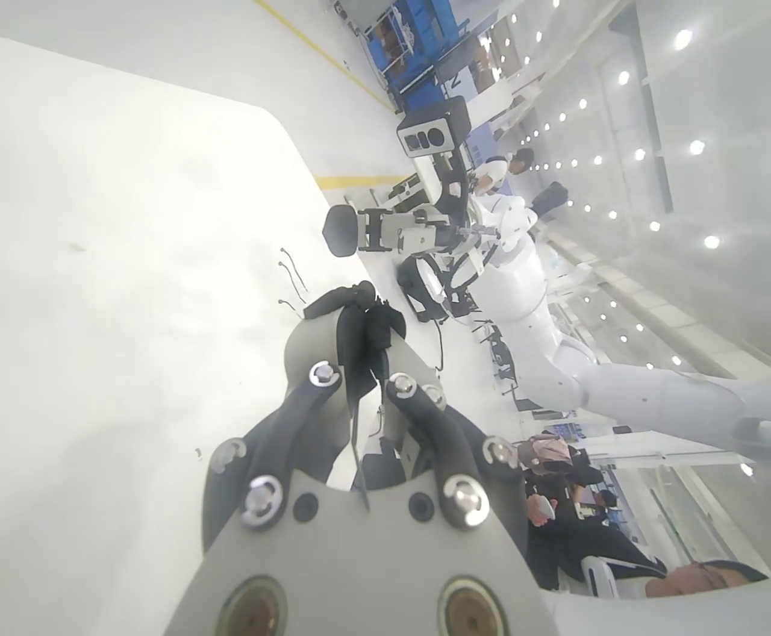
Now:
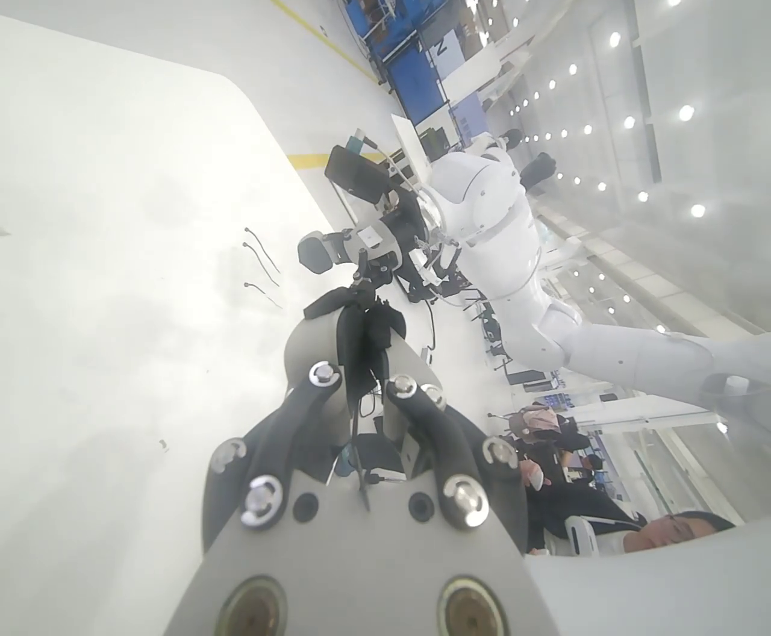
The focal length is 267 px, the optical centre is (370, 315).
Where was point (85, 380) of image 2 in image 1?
[134, 386]
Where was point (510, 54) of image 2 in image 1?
[522, 88]
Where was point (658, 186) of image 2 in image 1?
[670, 216]
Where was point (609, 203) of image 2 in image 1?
[620, 231]
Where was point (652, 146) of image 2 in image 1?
[662, 178]
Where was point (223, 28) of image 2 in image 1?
[255, 61]
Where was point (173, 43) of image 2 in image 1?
[210, 74]
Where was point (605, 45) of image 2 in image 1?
[614, 82]
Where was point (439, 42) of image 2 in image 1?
[453, 76]
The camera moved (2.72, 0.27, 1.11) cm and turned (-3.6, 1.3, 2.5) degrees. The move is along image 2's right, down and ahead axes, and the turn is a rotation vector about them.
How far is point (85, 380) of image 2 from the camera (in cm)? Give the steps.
Match in image 1: (134, 386)
Lens distortion: small
With the camera's turn undone = (134, 386) rotated by (3.6, -1.3, -2.5) degrees = (130, 380)
Shift in x = 130 − 85 = 45 px
Pixels from centre = 130 − 370 = -240 px
Depth = (focal length × move right − pixels from centre × move ahead) ÷ shift = (267 × 2.72 − (-240) × 1.11) ÷ 45 = (726.24 − (-266.4)) ÷ 45 = 992.64 ÷ 45 = 22.1 cm
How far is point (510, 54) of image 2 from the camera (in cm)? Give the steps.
Match in image 1: (522, 88)
Lens distortion: small
With the camera's turn undone = (522, 88) rotated by (3.6, -1.3, -2.5) degrees = (512, 54)
Shift in x = 512 − 510 = 2 px, too small to triangulate
Estimated depth ≈ 517.8 cm
